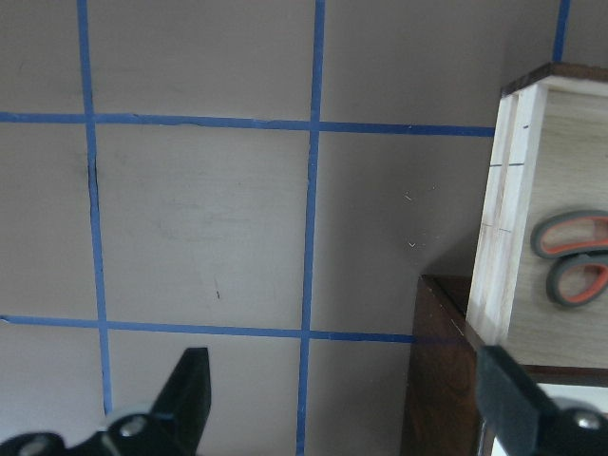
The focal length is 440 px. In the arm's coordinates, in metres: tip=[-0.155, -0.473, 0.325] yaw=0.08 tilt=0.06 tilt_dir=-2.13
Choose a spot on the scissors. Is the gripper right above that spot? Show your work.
Scissors: pixel (573, 237)
Going straight down, the gripper lands at: (327, 236)
Gap right in the image ~ 0.194 m
Gap up in the image ~ 0.019 m
Image right, in the arm's axes = (cos(yaw), sin(yaw)) = (cos(0.08), sin(0.08)) = (0.997, 0.080)
Image up, in the arm's axes = (-sin(yaw), cos(yaw)) = (-0.080, 0.997)
Move = gap right * image right + gap up * image up = 0.194 * (0.997, 0.080) + 0.019 * (-0.080, 0.997) = (0.192, 0.034) m
Goal = tip + move = (-0.155, -0.473) + (0.192, 0.034) = (0.037, -0.439) m
Distance to move = sqrt(0.192**2 + 0.034**2) = 0.195 m
Lined up (within 0.02 m)? 0.195 >= 0.02, so no
